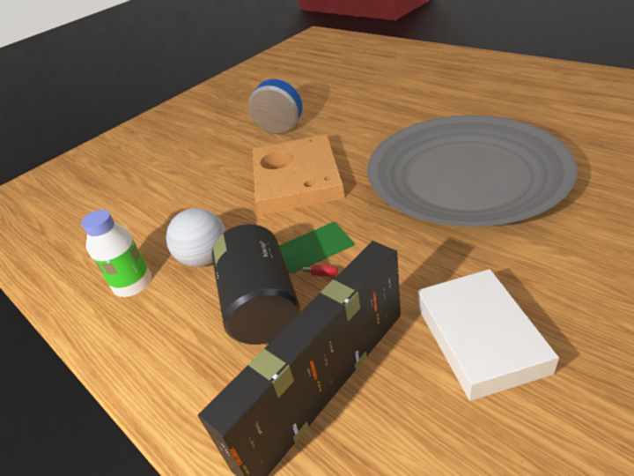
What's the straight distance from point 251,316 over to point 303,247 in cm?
15cm.
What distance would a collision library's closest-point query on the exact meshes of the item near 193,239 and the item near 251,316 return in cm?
2cm.
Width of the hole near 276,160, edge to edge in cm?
5cm.
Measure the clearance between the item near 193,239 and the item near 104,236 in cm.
3cm.
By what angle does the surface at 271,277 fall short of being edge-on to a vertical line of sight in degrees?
58 deg.
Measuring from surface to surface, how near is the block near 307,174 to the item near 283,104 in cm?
6cm.
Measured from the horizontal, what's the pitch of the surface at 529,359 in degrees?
0 deg.
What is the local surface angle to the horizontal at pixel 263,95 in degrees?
89 deg.
